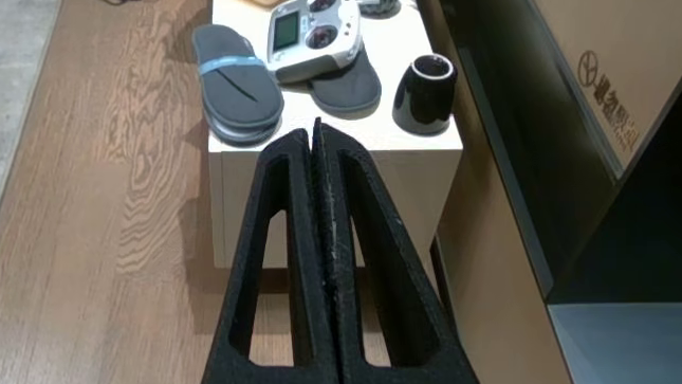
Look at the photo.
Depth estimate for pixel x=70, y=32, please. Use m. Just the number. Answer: 1.78
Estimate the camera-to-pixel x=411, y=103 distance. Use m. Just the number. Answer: 1.04
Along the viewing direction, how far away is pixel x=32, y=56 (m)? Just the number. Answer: 1.70
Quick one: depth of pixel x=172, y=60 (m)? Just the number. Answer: 1.75
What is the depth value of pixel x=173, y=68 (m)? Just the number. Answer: 1.73
